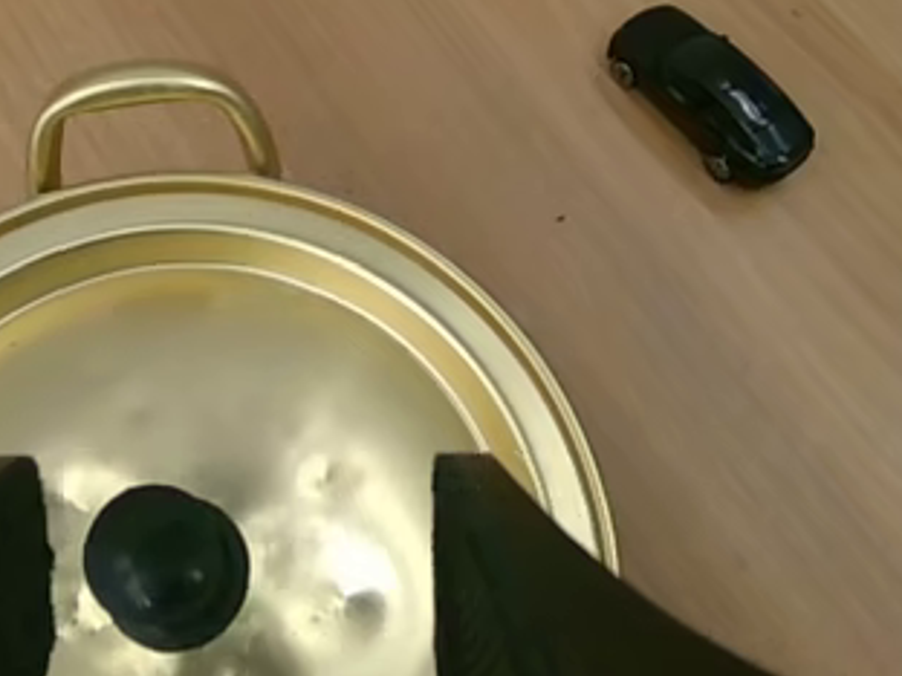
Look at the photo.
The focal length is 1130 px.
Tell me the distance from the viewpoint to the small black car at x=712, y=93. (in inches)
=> Roughly 12.8 inches.
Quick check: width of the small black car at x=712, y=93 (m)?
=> Roughly 0.029 meters.
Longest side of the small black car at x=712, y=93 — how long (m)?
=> Roughly 0.066 meters.
